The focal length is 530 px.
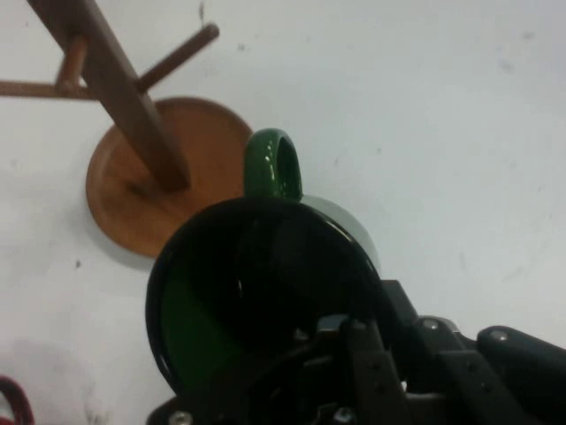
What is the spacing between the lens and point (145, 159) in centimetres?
40.0

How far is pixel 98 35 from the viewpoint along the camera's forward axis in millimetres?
281

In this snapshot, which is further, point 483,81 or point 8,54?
point 8,54

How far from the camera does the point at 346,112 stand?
481 mm

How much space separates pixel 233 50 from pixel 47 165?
0.20 m

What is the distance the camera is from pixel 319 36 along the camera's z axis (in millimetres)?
513

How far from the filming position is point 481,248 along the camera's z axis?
425 mm

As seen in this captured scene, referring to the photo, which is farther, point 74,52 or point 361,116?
point 361,116

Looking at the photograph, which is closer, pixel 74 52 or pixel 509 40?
pixel 74 52

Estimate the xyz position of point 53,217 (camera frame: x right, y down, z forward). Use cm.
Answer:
(-19.9, 0.5, 46.7)

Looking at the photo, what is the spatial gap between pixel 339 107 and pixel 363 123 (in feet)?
0.09

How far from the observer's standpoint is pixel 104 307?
17.09 inches

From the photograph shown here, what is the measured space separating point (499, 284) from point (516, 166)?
103mm

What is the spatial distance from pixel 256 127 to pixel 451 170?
0.567ft

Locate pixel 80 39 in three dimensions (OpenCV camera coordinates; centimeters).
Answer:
(-10.3, -8.7, 27.3)

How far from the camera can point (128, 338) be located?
1.390 ft

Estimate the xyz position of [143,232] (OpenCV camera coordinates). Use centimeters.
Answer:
(-11.5, 1.7, 44.0)

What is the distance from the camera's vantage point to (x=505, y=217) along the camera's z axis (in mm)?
433

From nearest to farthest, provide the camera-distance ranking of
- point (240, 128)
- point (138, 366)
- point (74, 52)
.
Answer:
point (74, 52) → point (138, 366) → point (240, 128)

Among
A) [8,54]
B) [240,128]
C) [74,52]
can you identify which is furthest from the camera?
[8,54]

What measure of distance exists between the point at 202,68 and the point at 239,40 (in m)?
0.05

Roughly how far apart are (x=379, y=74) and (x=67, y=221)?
30.7 centimetres

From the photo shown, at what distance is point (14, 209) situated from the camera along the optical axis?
0.47 meters
